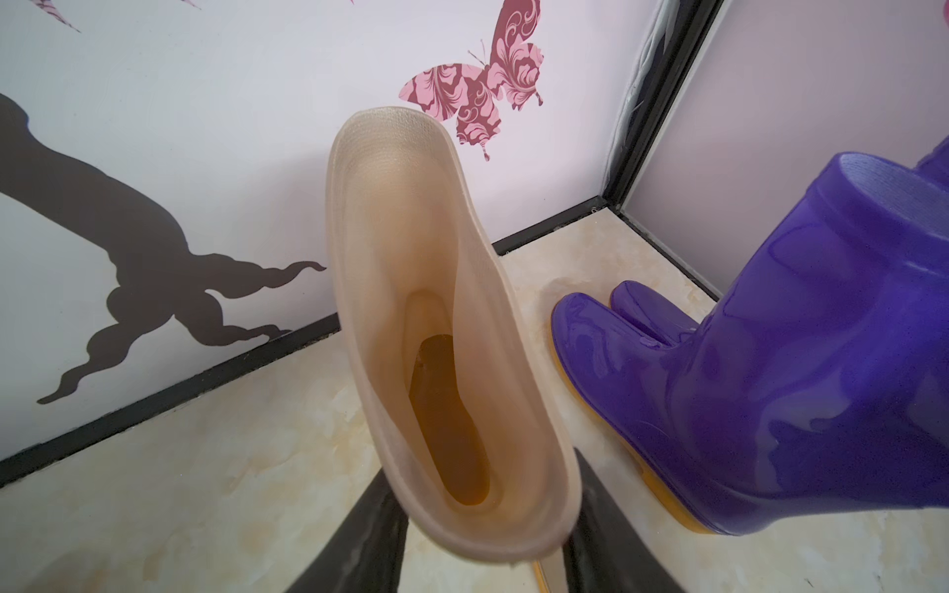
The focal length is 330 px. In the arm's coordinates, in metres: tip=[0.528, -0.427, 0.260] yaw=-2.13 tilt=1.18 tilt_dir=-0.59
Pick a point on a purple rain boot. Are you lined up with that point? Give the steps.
Purple rain boot: at (786, 414)
Where the gripper would land, going straight down: (455, 548)
Gap right in the image ≈ 0.189 m
Gap up in the image ≈ 0.050 m
Image right, in the arm's axes = (cos(yaw), sin(yaw)) = (cos(-2.13), sin(-2.13)) = (-0.531, -0.848)
Image up, in the arm's axes = (-sin(yaw), cos(yaw)) = (0.848, -0.531)
Move = gap right × image right + gap up × image up = 0.189 × (-0.531, -0.848) + 0.050 × (0.848, -0.531) = (-0.058, -0.187) m
Goal = tip + move = (0.528, -0.427) + (-0.058, -0.187) = (0.470, -0.614) m
Length of the move = √((-0.058)² + (-0.187)²) = 0.196 m
Lined up (within 0.02 m)? 0.196 ≥ 0.02, so no
